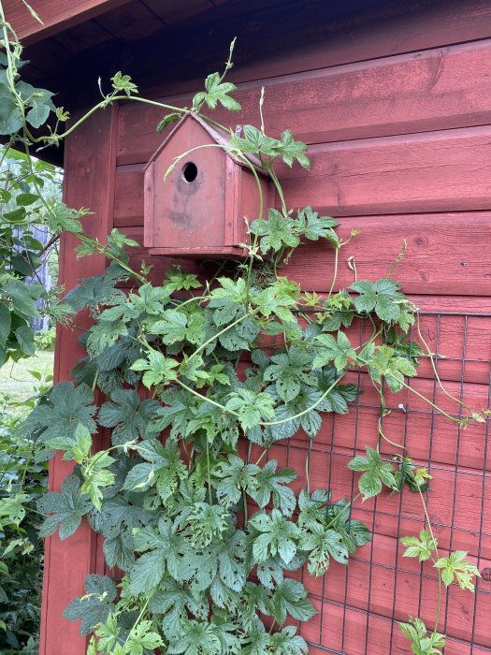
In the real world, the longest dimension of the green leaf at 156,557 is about 15.2 centimetres.
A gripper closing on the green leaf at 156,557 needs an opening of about 10.8 centimetres.
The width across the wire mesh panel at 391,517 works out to 74.9 centimetres.
